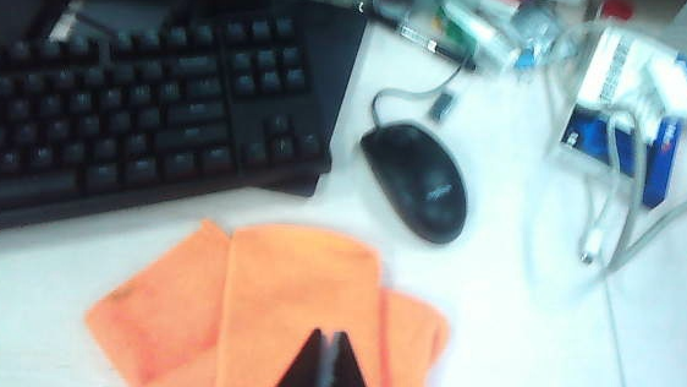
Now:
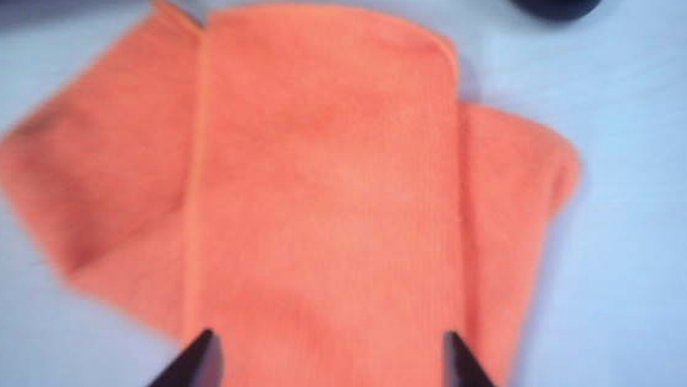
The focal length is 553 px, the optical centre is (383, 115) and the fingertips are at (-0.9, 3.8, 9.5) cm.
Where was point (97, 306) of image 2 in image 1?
out of view
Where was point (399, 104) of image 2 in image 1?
[346, 287]
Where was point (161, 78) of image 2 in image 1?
[203, 268]
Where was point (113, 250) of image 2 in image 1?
[165, 373]
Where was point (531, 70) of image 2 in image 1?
[422, 271]
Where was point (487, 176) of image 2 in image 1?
[395, 333]
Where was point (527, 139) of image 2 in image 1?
[419, 311]
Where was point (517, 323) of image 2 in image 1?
out of view
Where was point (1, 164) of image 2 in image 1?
[97, 319]
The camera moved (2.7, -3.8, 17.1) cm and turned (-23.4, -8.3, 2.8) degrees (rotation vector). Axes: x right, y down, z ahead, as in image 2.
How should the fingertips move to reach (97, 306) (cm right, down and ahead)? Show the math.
Match in image 1: out of view, so can't triangulate
Estimated depth ≈ 21.4 cm
Right of the camera = (x - centre x) × depth / focal length = (97 - 383) × 21.4 / 553 = -11.1 cm
Down from the camera = (y - centre y) × depth / focal length = (306 - 115) × 21.4 / 553 = 7.4 cm
Offset = (right, down, depth) - fingertips = (-11.1, 7.4, 21.4) - (-0.9, 3.8, 9.5) = (-10.2, 3.6, 11.9) cm
Would closing now pinch that exact spot? no
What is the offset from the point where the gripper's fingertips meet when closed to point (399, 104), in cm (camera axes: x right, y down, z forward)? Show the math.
Match in image 1: (346, 287)
Lens distortion: small
With the camera's turn undone = (346, 287) rotated by (23.4, 8.3, -2.8) degrees = (430, 55)
Disparity in y = 55 - 104 = -49 px
Pixels from centre = 55 - 115 = -60 px
Depth = (focal length × move down - pixels from centre × move ahead) / disparity = (553 × (-3.8) - (-60) × 17.1) / (-49) = (-2101.4 - (-1026)) / (-49) = -1075.4 / (-49) = 21.9 cm
Right of the camera = (x - centre x) × depth / focal length = (399 - 383) × 21.9 / 553 = 0.6 cm
Down from the camera = (y - centre y) × depth / focal length = (104 - 115) × 21.9 / 553 = -0.4 cm
Offset = (right, down, depth) - fingertips = (0.6, -0.4, 21.9) - (-0.9, 3.8, 9.5) = (1.5, -4.2, 12.4) cm
Would closing now pinch that exact spot? no
